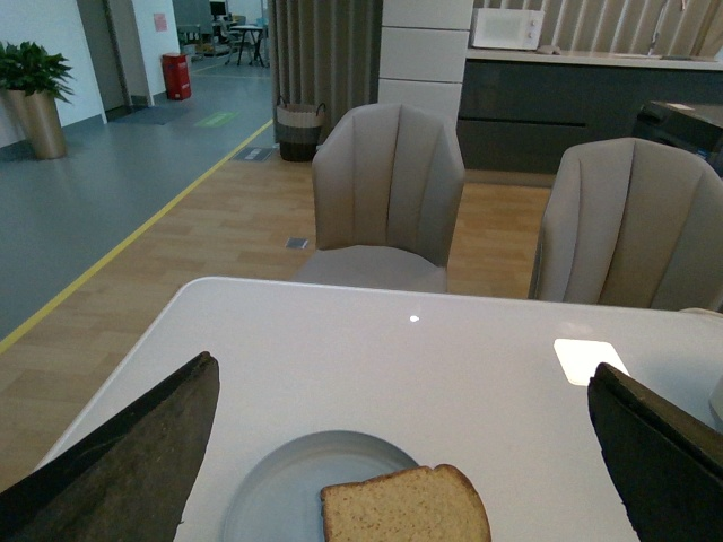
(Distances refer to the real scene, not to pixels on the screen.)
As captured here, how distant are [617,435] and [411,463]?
15.64 inches

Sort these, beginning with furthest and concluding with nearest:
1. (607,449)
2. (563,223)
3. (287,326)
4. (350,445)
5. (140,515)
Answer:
(563,223)
(287,326)
(350,445)
(607,449)
(140,515)

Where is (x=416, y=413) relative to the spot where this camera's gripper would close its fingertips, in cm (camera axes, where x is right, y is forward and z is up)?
(5.7, 43.5, -14.1)

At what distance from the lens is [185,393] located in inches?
3.28

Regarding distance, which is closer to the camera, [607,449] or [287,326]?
[607,449]

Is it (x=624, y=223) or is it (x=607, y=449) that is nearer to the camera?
(x=607, y=449)

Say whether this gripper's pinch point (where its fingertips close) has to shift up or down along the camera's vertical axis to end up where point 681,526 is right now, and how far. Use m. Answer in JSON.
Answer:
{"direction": "down", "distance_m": 0.020}

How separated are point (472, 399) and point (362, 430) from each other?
0.15 meters

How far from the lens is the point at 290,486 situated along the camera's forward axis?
17.47 inches

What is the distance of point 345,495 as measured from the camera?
1.369ft

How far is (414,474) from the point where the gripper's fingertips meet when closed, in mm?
361

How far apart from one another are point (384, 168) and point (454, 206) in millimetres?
207

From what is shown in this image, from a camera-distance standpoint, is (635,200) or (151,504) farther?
(635,200)

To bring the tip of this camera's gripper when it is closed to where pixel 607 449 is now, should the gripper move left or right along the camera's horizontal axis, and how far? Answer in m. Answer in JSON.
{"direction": "right", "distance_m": 0.042}

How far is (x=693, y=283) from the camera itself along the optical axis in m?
0.98

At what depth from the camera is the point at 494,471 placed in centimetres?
46.7

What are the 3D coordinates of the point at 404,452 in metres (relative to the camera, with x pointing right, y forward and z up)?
(0.045, 0.461, -0.179)

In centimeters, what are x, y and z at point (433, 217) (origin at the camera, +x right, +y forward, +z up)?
(18.5, 115.7, 15.4)

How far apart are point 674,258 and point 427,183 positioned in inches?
23.16

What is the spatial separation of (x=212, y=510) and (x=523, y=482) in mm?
307

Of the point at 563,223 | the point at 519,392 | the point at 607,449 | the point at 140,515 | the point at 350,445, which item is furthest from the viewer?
the point at 563,223

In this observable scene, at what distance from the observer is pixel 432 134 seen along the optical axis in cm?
110.9

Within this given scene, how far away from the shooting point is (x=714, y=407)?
538mm

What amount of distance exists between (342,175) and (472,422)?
0.79 metres

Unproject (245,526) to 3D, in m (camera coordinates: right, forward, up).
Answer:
(-0.105, 0.407, -0.227)

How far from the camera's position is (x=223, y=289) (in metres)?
0.78

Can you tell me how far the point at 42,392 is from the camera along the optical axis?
4.672 feet
